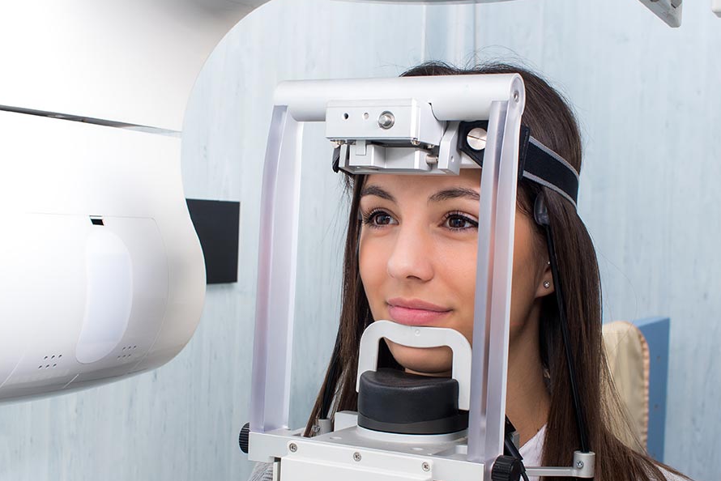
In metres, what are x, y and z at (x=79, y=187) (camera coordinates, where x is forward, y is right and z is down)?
(0.85, -0.25, -0.05)

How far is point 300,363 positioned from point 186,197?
666 mm

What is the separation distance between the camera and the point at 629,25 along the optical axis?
2988 mm

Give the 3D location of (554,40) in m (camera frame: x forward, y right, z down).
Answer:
(3.09, 0.64, -0.66)

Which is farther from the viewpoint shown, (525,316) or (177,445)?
(177,445)

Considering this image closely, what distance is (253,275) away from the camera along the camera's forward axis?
88.6 inches

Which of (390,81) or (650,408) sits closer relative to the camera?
(390,81)

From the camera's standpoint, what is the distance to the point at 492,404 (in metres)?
0.85

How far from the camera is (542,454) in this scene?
1.22 m

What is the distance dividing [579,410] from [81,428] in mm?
1080

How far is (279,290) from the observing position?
3.24 feet

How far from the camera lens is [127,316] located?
88 centimetres

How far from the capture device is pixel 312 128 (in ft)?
8.34

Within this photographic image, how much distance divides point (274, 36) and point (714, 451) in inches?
71.2

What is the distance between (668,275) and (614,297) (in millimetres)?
189

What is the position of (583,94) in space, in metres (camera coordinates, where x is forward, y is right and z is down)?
(3.03, 0.72, -0.47)

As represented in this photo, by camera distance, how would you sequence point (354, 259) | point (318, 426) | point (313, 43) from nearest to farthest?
1. point (318, 426)
2. point (354, 259)
3. point (313, 43)

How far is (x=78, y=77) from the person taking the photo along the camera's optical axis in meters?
0.86

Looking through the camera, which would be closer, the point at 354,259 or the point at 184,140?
the point at 354,259

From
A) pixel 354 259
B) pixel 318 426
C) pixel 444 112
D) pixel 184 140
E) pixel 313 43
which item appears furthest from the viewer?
pixel 313 43

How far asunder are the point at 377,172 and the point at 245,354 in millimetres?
1397

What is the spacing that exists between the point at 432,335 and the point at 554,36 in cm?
230

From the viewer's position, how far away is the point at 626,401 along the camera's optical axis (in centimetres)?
242
